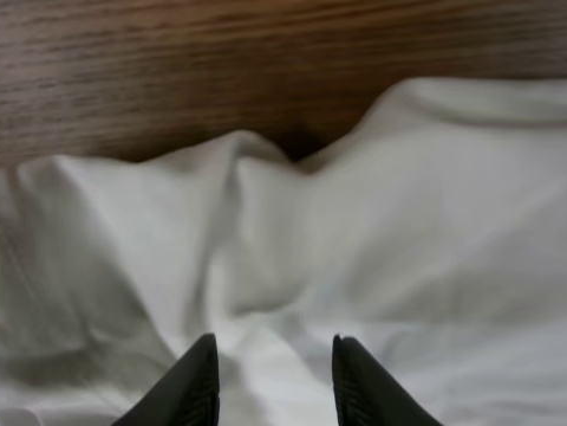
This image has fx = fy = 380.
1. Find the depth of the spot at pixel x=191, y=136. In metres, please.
About 0.124 metres.
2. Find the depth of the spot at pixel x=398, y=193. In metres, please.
About 0.121 metres.
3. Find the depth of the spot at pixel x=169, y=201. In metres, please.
About 0.124 metres.
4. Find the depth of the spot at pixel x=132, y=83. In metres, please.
About 0.119 metres.
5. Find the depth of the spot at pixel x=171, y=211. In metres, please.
About 0.125 metres.
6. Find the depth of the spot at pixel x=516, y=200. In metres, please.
About 0.121 metres.
